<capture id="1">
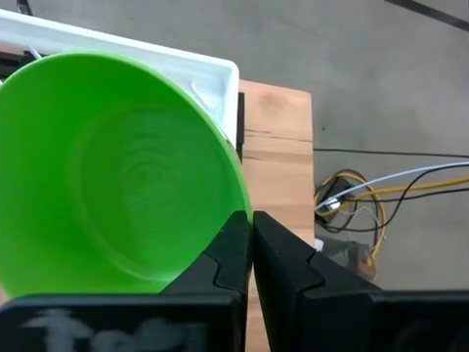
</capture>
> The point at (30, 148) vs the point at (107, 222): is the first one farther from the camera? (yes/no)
no
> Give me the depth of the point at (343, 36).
The point at (343, 36) lies at roughly 1.63m from the camera.
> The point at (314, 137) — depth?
Along the camera's viewing axis, the point at (314, 137) is 1.47m out.
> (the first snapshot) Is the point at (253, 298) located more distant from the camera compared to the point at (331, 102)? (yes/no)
no
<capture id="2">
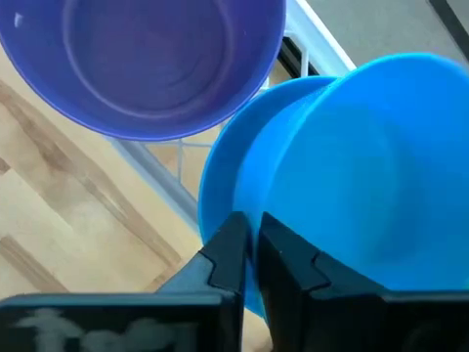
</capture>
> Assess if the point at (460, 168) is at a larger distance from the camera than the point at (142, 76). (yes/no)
no
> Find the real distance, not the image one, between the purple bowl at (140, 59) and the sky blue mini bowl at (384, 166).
From the purple bowl at (140, 59) to the sky blue mini bowl at (384, 166) it is 0.14m.
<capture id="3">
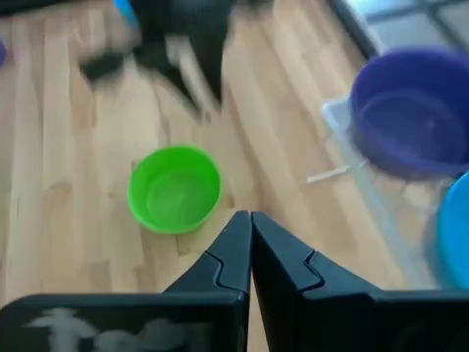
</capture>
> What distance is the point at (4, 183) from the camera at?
The distance from the camera to the point at (4, 183) is 0.46m.
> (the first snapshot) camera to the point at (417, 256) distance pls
The camera is separated from the point at (417, 256) by 1.68m.
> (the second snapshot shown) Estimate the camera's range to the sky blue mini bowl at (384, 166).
The depth of the sky blue mini bowl at (384, 166) is 0.16m.
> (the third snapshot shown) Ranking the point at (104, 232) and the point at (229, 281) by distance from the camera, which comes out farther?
As for the point at (104, 232) and the point at (229, 281), the farther away is the point at (104, 232).
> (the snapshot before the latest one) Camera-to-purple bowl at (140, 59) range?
The picture puts the purple bowl at (140, 59) at a depth of 0.17m.
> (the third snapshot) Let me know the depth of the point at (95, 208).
Along the camera's viewing axis, the point at (95, 208) is 0.43m out.
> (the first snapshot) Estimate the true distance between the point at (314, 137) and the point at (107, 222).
The straight-line distance between the point at (314, 137) and the point at (107, 222) is 1.40m.
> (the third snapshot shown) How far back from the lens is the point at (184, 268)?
Looking through the camera, the point at (184, 268) is about 0.39m away.
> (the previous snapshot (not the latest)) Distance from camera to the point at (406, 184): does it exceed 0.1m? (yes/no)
yes
